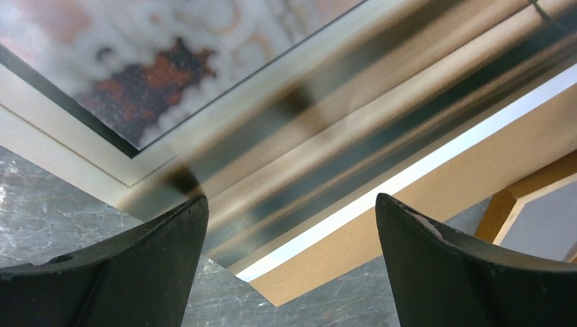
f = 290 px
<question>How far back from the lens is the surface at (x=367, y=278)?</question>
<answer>approximately 29.4 cm</answer>
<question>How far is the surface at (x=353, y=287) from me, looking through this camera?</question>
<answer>approximately 29.7 cm</answer>
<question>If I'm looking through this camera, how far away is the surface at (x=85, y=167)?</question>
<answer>approximately 11.8 cm</answer>
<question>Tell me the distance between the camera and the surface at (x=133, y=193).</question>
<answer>approximately 13.3 cm</answer>
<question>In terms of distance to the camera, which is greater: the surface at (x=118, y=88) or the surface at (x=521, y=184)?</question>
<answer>the surface at (x=521, y=184)</answer>
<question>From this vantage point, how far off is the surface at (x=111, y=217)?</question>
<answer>approximately 14.2 cm</answer>
